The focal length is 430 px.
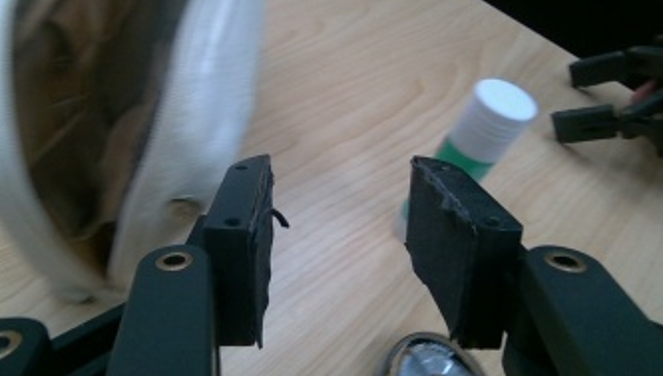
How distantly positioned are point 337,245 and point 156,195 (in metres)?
0.12

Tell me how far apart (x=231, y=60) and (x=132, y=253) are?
0.07 metres

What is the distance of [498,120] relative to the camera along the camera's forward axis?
17.3cm

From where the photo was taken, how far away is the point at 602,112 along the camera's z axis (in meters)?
0.32

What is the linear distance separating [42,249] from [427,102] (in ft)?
0.89

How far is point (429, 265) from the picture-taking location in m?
0.10

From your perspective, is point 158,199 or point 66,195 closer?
point 158,199

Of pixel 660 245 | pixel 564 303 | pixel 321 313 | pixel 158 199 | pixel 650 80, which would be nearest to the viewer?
pixel 564 303

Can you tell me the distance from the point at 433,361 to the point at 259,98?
7.55 inches

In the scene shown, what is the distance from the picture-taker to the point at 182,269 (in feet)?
0.23

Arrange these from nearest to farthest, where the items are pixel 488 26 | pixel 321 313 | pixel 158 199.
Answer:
pixel 158 199 < pixel 321 313 < pixel 488 26

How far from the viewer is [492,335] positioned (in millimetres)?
84

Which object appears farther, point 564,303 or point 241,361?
point 241,361

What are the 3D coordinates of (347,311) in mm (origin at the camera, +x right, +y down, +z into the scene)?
(7, 59, 207)

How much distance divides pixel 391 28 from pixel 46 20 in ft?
1.00

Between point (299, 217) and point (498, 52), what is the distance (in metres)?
0.29

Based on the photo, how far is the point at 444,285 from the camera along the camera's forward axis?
90 mm

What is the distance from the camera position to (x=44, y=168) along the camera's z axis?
13.3cm

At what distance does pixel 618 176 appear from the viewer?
1.106 ft

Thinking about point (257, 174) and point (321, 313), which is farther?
point (321, 313)

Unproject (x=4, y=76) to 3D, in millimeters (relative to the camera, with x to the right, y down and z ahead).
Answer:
(-92, -32, 114)

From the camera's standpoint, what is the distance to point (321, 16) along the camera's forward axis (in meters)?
0.38

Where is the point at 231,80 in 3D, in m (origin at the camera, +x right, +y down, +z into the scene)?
(-0.032, -0.035, 0.138)
